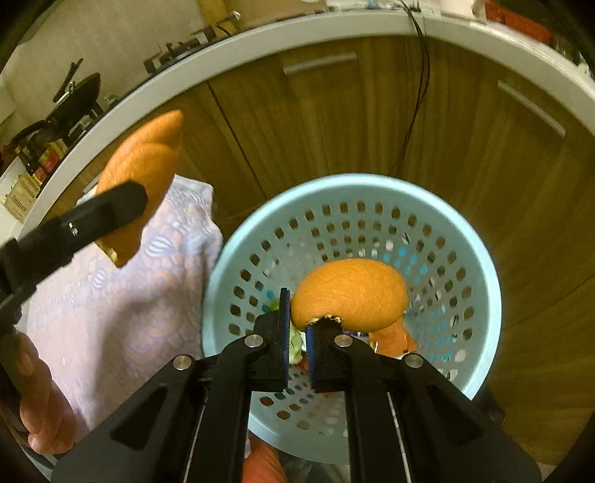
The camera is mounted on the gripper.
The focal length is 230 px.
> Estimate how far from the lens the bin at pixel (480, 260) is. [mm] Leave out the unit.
150
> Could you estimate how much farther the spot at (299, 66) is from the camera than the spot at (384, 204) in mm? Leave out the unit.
77
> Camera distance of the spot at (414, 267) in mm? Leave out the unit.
268
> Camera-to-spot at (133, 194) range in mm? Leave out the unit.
82
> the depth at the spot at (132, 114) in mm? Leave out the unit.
279
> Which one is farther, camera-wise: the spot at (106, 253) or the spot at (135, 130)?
spot at (135, 130)
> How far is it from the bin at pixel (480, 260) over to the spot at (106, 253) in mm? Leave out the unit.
259
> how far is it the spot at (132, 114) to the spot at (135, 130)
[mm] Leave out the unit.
40
